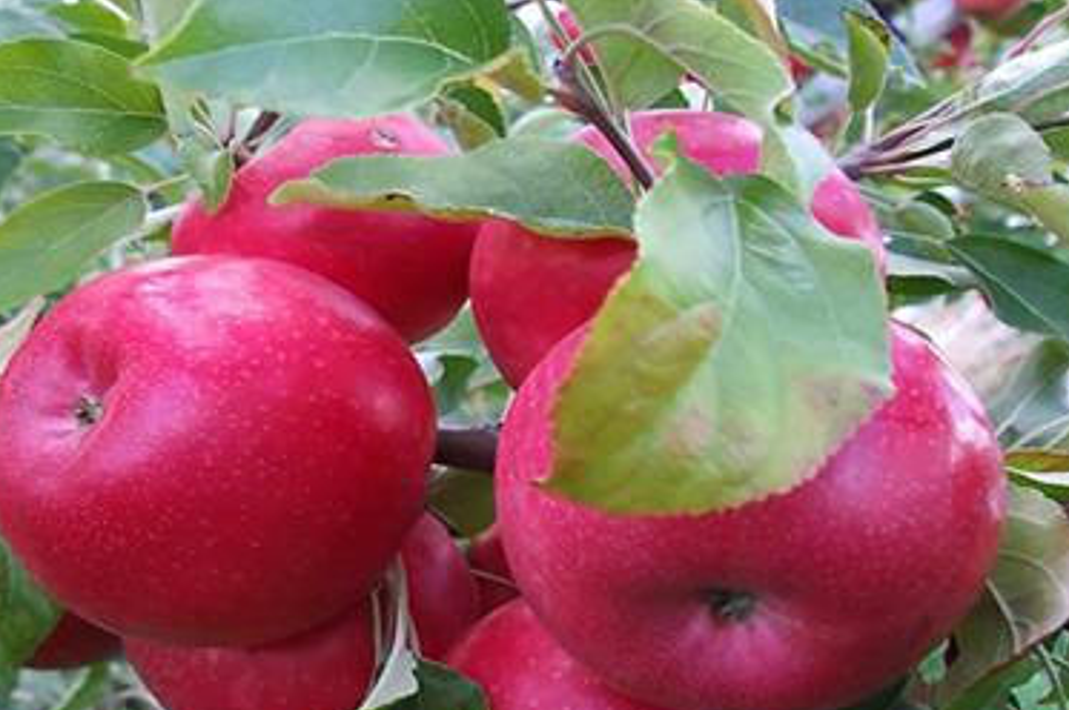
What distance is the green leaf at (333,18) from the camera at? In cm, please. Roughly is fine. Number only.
44
